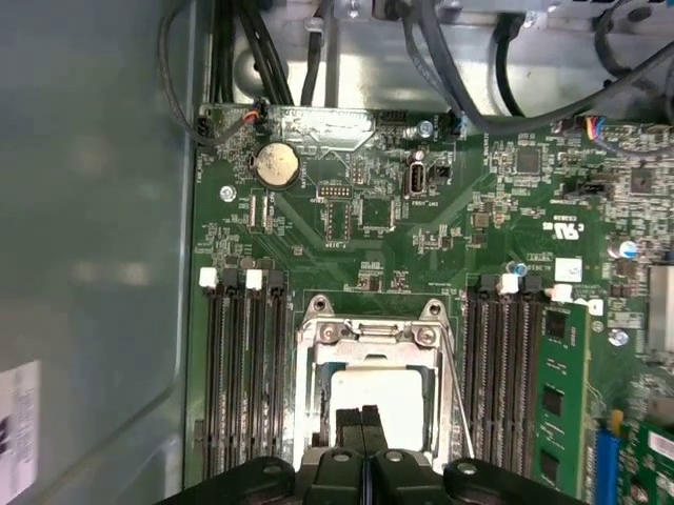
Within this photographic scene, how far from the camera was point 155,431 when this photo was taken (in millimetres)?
171

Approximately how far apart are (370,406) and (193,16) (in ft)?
0.621

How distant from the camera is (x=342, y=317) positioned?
19.9cm

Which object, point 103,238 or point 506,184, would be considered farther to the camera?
point 506,184

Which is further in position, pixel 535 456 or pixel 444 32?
pixel 444 32

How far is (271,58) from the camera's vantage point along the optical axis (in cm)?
21.2

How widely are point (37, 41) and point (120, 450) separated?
12.6cm

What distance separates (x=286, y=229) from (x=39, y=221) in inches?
4.52

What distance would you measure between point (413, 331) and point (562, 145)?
4.67 inches

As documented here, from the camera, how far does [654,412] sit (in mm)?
180

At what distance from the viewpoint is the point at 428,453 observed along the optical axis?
0.197m

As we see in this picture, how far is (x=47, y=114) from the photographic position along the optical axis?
98 mm

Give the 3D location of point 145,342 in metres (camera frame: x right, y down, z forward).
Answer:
(-0.072, 0.033, 0.159)

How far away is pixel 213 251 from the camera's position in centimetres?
20.1

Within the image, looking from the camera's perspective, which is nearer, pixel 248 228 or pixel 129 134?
pixel 129 134

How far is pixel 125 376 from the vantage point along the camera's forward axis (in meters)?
0.145

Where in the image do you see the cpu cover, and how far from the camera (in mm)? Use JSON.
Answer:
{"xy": [314, 400], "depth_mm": 199}

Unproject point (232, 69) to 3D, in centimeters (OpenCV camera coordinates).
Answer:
(-5.4, -9.8, 21.8)
